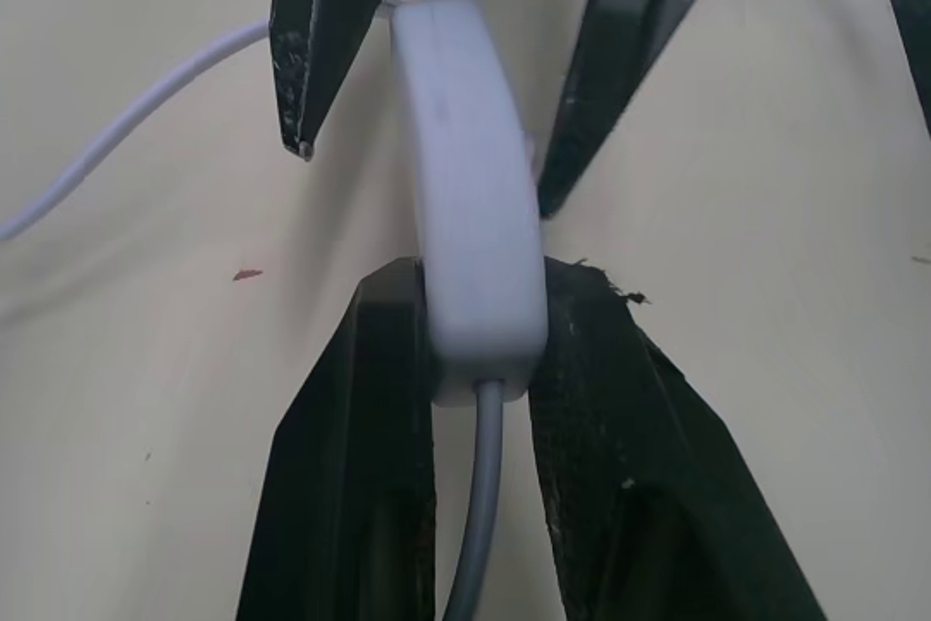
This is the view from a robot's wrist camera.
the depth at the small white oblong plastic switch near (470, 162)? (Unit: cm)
The z-distance from the camera to the small white oblong plastic switch near (470, 162) is 8.1cm.
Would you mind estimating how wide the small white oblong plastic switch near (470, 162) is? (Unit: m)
A grasp on the small white oblong plastic switch near (470, 162) requires a jaw opening of about 0.014m.
